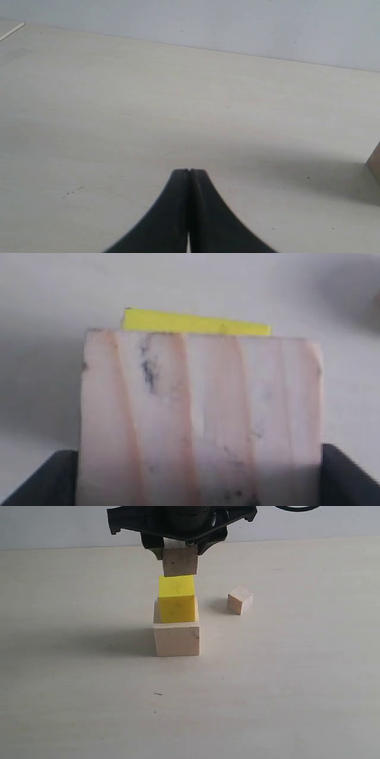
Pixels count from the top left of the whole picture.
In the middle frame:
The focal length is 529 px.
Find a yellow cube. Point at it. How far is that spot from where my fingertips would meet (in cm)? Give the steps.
Where the fingertips would meet: at (194, 488), depth: about 12.0 cm
Yellow cube: at (194, 324), depth: about 21.2 cm
Ahead = object depth - fingertip depth = 21.2 - 12.0 = 9.2 cm
Right of the fingertips: about 0.1 cm
Down from the fingertips: about -4.0 cm
Distance = sqrt(ahead^2 + right^2 + down^2) = sqrt(9.2^2 + 0.1^2 + (-4.0)^2) = 10.0 cm
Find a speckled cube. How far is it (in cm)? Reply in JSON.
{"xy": [200, 463], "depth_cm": 10.3}
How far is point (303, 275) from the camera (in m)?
0.360
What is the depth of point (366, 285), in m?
0.357
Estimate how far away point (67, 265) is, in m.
0.367
